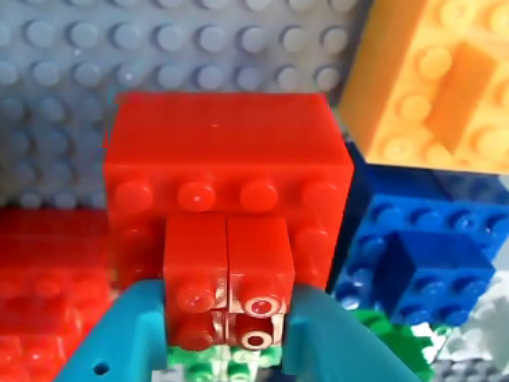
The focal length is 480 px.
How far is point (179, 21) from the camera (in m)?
0.084
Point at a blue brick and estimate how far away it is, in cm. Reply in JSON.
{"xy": [432, 280], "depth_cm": 8.3}
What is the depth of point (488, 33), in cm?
6.8
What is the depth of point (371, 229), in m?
0.090
